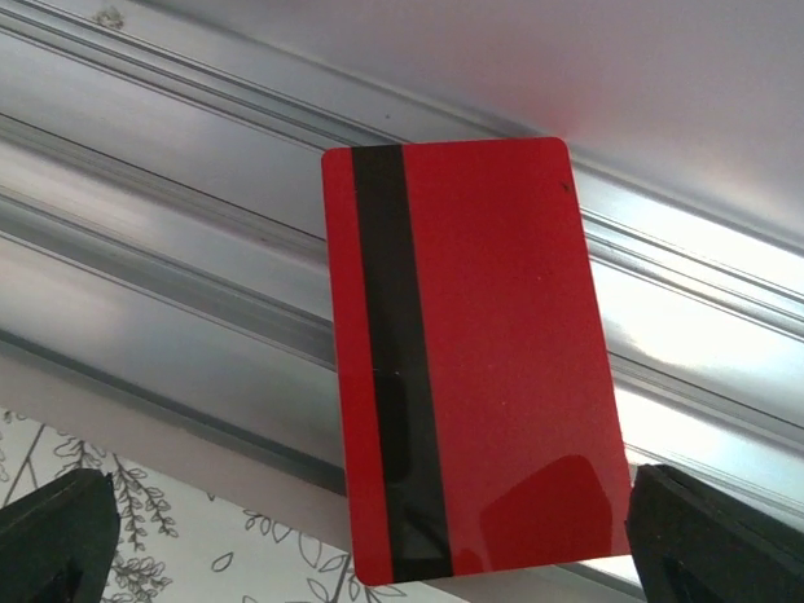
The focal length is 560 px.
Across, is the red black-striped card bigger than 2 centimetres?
Yes
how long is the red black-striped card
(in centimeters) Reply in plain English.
Physically, the red black-striped card is about 8.5 centimetres in length.
